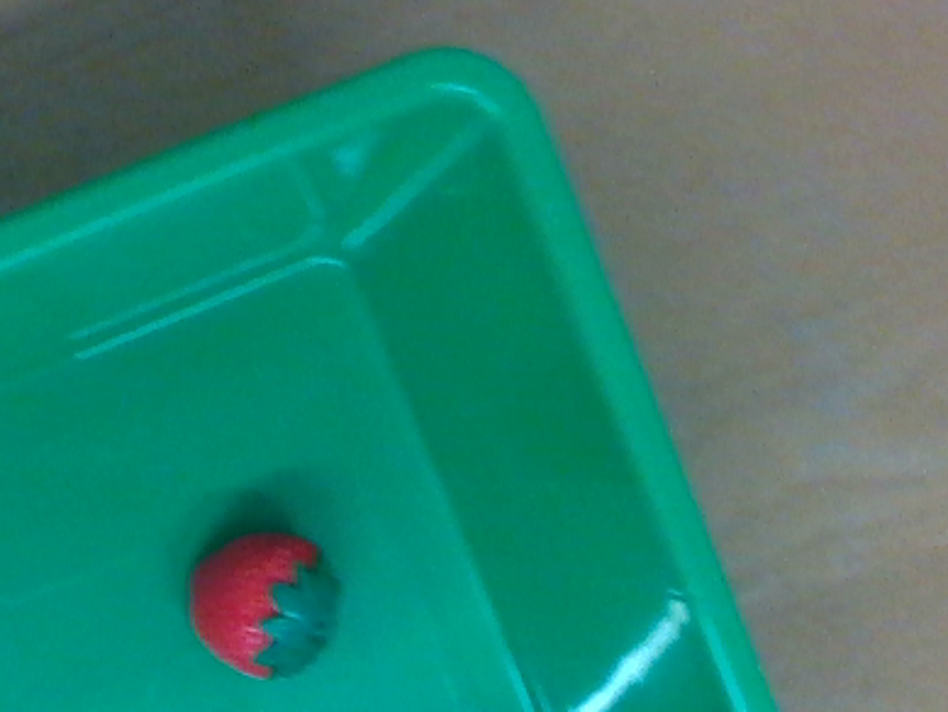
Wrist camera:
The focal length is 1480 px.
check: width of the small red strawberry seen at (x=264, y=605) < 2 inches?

yes

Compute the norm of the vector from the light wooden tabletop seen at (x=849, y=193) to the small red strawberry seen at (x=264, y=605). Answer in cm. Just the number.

15

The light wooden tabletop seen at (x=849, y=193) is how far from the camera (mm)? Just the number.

311

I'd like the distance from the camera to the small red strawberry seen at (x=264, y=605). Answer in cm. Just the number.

29

